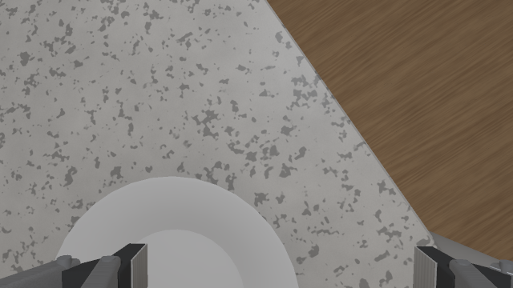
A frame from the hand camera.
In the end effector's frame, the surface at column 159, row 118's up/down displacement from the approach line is 62 mm up.
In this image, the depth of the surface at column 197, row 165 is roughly 276 mm.
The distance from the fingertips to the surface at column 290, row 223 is 122 mm.
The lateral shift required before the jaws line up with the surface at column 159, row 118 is 89 mm left.
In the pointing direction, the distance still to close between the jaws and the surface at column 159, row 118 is 144 mm.
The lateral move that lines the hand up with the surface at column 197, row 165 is 57 mm left.
